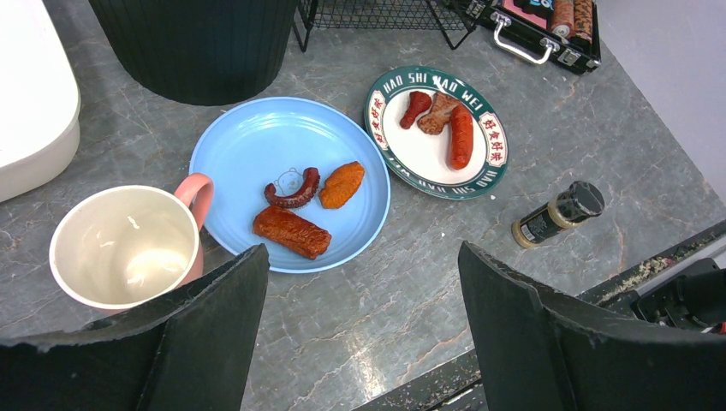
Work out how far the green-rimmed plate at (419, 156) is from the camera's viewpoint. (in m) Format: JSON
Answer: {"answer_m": 0.460}
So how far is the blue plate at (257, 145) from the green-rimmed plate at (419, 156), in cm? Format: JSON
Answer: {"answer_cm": 19.4}
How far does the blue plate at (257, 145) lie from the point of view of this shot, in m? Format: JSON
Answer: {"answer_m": 0.395}
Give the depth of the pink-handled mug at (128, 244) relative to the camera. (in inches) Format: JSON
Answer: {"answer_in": 11.3}
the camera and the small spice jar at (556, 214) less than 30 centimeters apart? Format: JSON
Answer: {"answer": false}
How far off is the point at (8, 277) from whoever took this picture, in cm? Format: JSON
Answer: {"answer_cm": 29.0}
